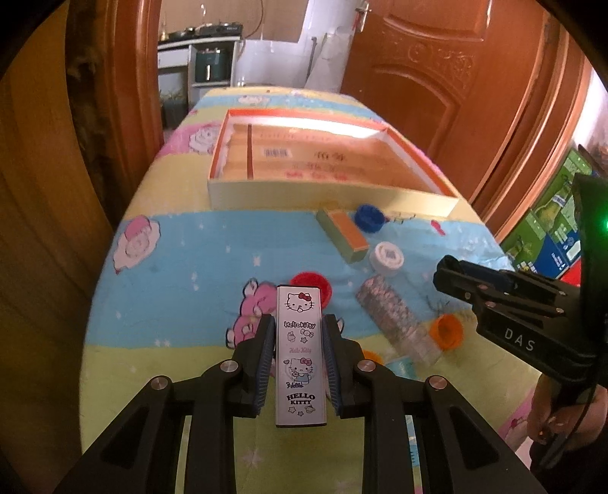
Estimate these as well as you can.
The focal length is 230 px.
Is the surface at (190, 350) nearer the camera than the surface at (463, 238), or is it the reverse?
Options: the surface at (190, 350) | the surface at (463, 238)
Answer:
the surface at (190, 350)
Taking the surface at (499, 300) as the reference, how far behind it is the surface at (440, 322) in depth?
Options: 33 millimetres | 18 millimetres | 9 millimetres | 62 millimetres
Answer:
62 millimetres
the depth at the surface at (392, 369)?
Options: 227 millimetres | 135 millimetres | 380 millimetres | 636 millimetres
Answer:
135 millimetres
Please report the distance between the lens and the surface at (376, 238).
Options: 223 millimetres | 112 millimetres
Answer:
223 millimetres
